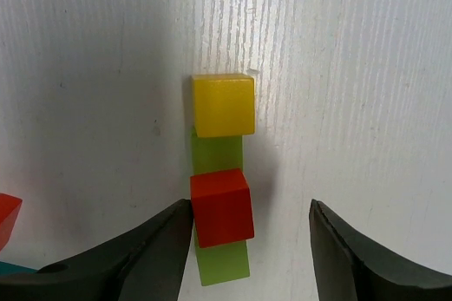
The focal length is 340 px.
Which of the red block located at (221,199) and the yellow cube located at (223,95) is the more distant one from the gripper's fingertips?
the yellow cube

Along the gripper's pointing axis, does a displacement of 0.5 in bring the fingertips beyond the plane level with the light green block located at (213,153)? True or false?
false

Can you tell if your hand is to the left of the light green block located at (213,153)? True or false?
false

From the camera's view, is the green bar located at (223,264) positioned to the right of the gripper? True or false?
false

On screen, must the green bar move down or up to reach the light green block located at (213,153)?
up

